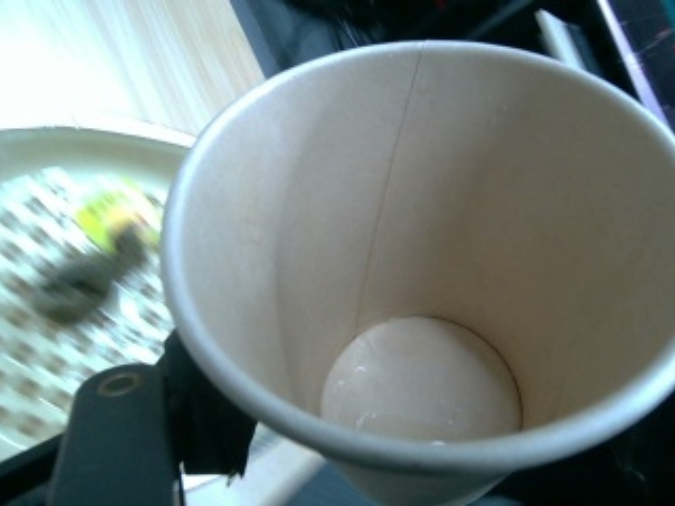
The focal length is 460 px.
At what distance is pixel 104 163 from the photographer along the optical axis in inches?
7.97

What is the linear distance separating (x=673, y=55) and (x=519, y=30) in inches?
22.37

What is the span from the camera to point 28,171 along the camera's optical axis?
18.3 cm

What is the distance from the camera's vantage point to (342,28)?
1924 mm

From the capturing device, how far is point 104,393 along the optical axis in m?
0.07

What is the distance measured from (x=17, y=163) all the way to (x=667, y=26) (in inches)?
77.61

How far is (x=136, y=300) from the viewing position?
0.20 meters

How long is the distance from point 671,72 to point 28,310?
76.59 inches

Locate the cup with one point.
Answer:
(444,262)

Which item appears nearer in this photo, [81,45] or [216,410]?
[216,410]

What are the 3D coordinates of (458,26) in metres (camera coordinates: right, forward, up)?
(0.533, 1.964, 0.993)

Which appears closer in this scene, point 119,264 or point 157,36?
point 119,264

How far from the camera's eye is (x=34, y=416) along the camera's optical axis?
0.16 meters

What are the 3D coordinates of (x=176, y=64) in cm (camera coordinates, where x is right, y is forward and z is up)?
(-13.4, 39.3, 15.8)

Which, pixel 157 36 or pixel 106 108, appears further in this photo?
pixel 157 36

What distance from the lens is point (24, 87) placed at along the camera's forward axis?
30.3 cm

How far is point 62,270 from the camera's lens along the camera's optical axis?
181 mm

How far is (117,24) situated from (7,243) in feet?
0.87
